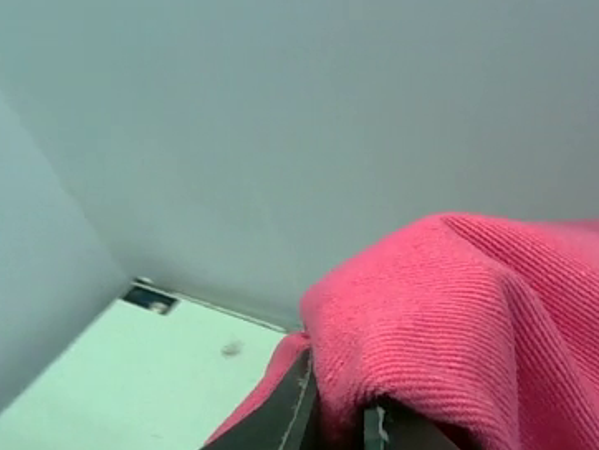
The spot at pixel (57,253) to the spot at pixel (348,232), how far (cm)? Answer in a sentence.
The 3D distance between the spot at pixel (57,253) and the spot at pixel (348,232) comes to 53.8 cm.
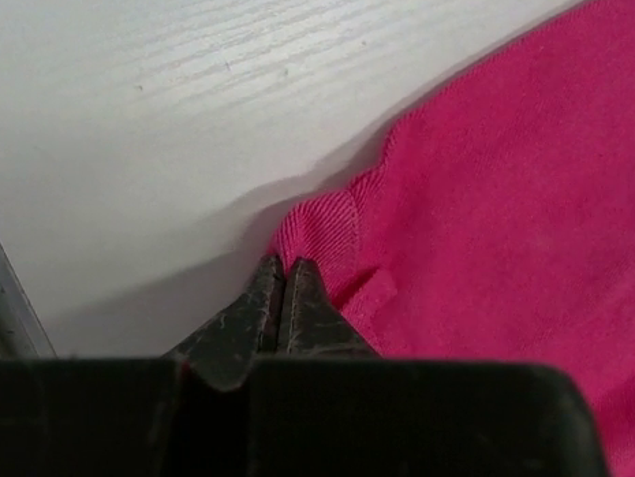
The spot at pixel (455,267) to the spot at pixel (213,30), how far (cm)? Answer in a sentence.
The 3D distance between the spot at pixel (455,267) and the spot at pixel (213,30) comes to 10.8 cm.
